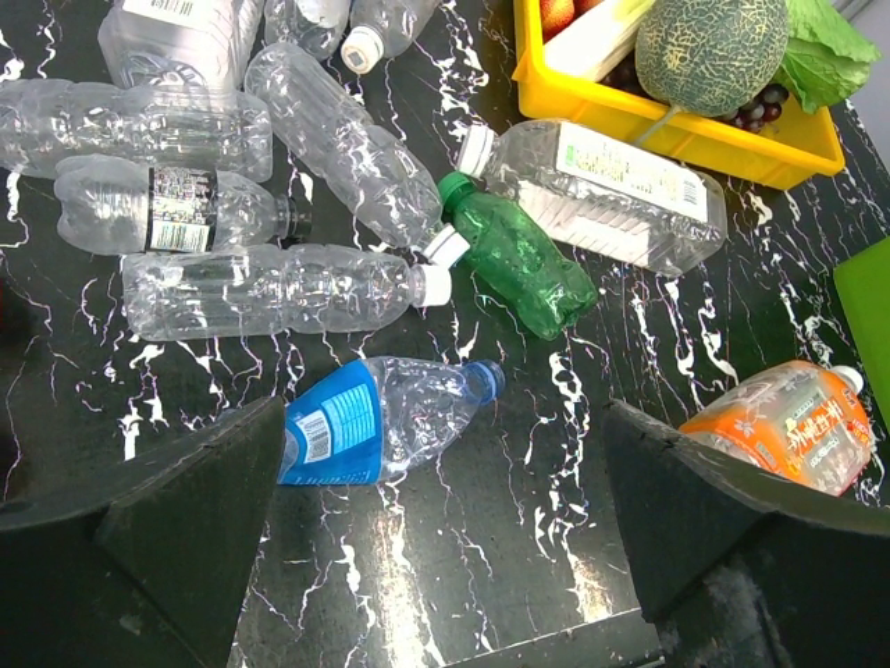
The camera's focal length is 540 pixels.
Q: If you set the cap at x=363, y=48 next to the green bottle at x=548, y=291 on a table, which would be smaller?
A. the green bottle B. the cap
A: B.
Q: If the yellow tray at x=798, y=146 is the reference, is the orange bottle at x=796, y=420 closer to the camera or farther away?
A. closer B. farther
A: A.
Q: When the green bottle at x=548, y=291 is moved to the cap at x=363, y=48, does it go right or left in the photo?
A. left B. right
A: A.
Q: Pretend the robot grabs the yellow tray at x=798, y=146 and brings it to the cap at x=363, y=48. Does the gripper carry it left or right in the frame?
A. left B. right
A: A.
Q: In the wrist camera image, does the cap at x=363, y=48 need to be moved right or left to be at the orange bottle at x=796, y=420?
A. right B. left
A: A.
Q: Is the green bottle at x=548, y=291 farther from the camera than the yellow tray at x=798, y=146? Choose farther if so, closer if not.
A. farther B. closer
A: B.
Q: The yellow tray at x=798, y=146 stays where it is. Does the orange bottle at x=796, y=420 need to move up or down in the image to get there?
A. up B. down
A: A.
